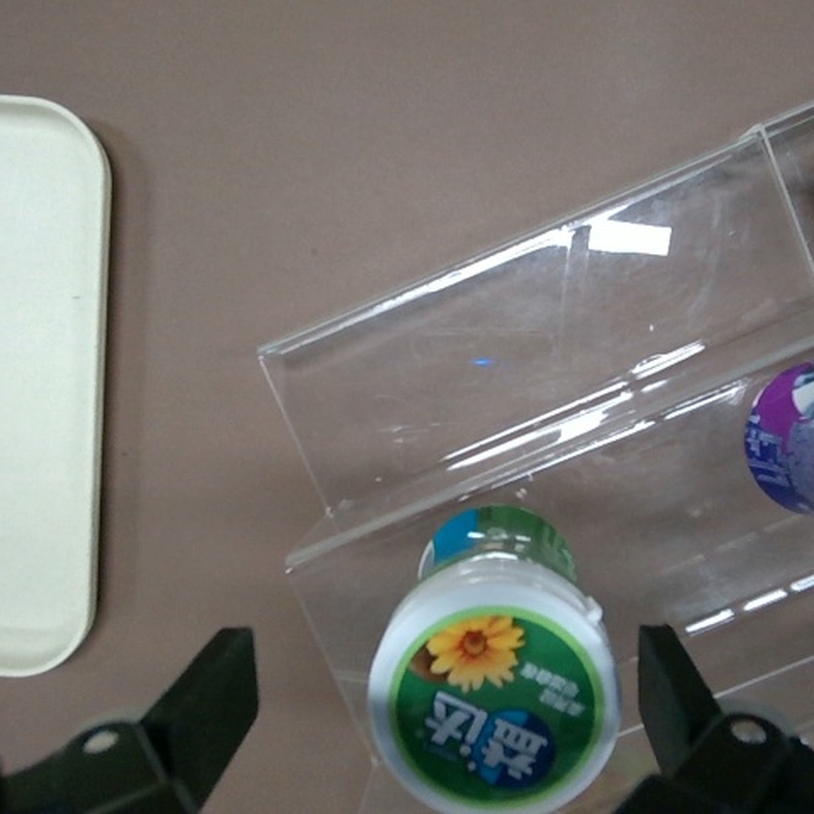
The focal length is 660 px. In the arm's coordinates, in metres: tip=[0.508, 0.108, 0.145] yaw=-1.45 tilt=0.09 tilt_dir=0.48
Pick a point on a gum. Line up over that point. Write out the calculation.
Gum: pixel (492, 706)
Going straight down, the gripper lands at: (453, 632)
Offset right in the picture ≈ 0.010 m
Offset up in the picture ≈ -0.010 m
Picture right, in the arm's axes = (cos(yaw), sin(yaw)) = (cos(-1.45), sin(-1.45)) = (0.121, -0.993)
Picture up, in the arm's axes = (-sin(yaw), cos(yaw)) = (0.993, 0.121)
Move = offset right × picture right + offset up × picture up = 0.010 × (0.121, -0.993) + (-0.010) × (0.993, 0.121) = (-0.009, -0.011) m
Goal = tip + move = (0.508, 0.108) + (-0.009, -0.011) = (0.499, 0.097) m
Distance to move = √((-0.009)² + (-0.011)²) = 0.014 m
Lined up before moving (within 0.02 m)? 0.014 < 0.02, so yes
